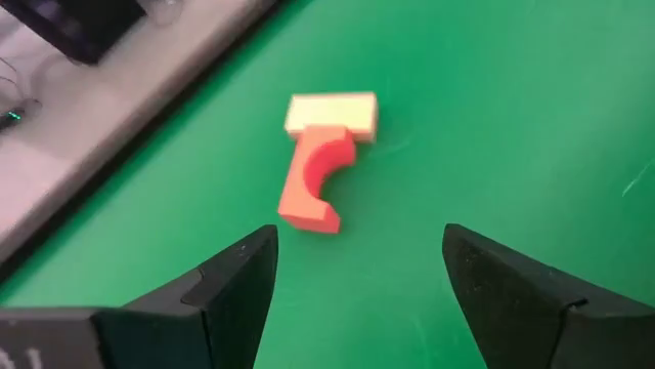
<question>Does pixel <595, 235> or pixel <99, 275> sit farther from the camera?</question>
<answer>Pixel <99, 275>.</answer>
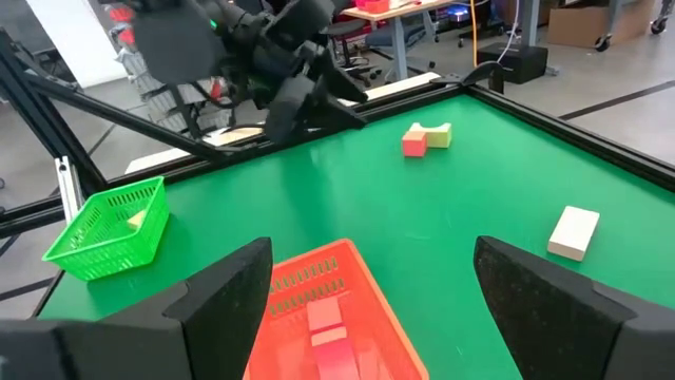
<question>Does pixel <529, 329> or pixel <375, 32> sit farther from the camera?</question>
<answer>Pixel <375, 32>.</answer>
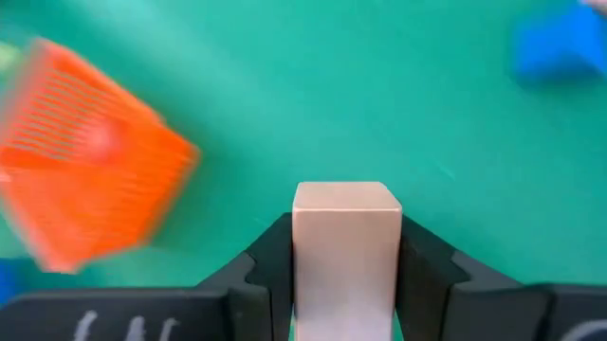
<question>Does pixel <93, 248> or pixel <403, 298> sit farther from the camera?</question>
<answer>Pixel <93, 248>.</answer>
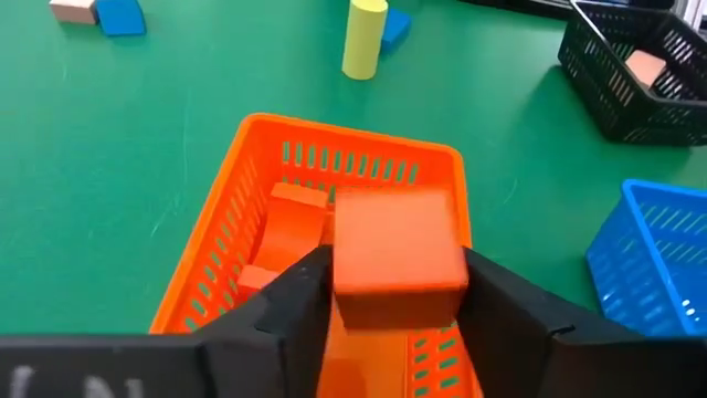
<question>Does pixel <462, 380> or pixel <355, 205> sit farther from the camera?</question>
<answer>Pixel <462, 380>.</answer>
